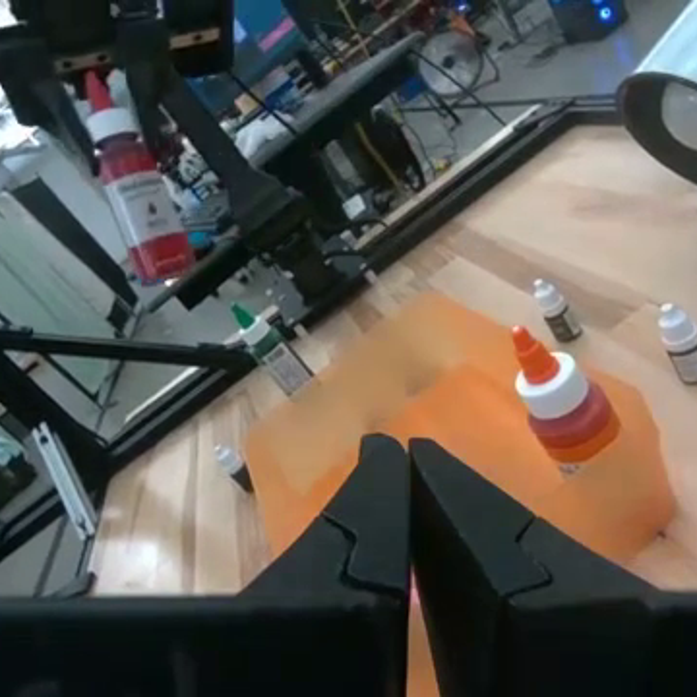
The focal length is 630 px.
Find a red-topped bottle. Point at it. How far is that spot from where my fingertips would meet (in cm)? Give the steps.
Where the fingertips would meet: pixel (405, 460), depth ≈ 10.9 cm
Red-topped bottle: pixel (155, 235), depth ≈ 35.0 cm
Ahead = object depth - fingertip depth = 35.0 - 10.9 = 24.1 cm
Right of the fingertips ≈ -11.6 cm
Down from the fingertips ≈ -8.4 cm
Total distance = √(ahead² + right² + down²) = √(24.1² + (-11.6)² + (-8.4)²) = 28.0 cm
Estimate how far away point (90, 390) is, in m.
4.39
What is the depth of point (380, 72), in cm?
130.7
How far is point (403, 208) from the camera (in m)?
0.86
